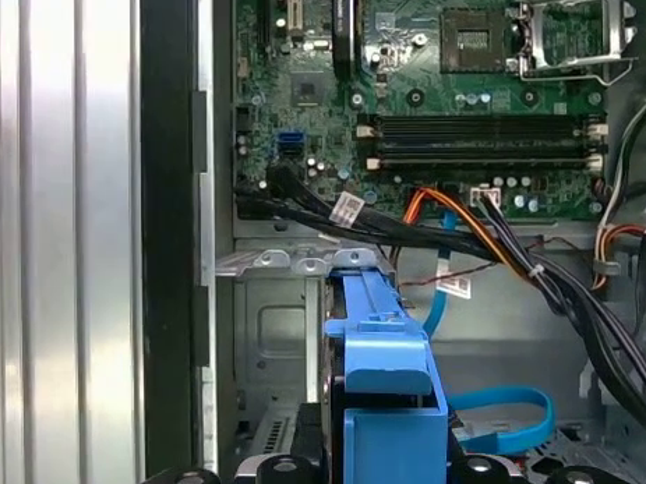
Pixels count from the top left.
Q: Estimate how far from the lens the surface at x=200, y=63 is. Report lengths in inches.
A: 8.4
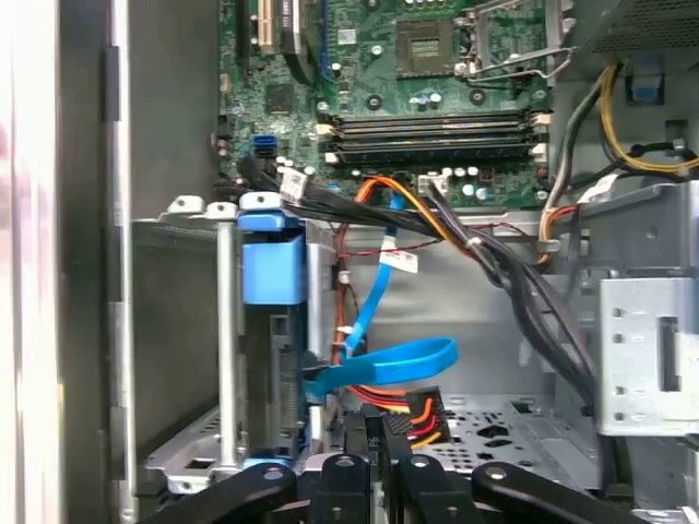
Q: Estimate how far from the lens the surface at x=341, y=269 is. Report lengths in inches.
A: 10.4
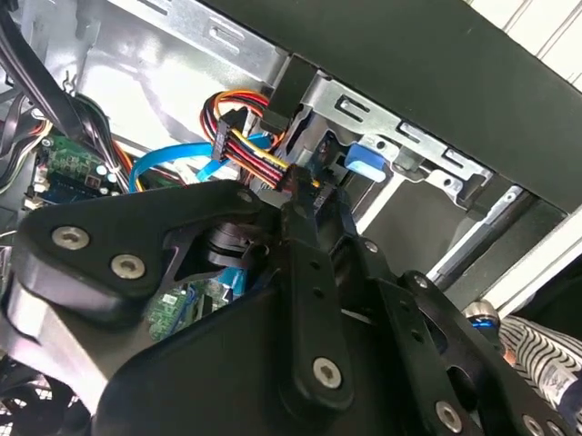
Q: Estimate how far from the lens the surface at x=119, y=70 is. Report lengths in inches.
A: 10.4
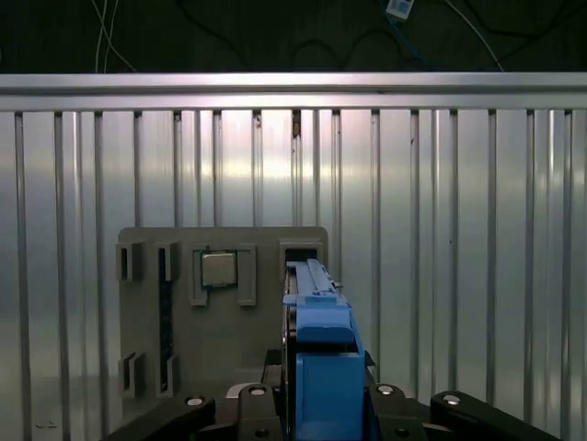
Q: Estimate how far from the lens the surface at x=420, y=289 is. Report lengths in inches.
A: 14.7
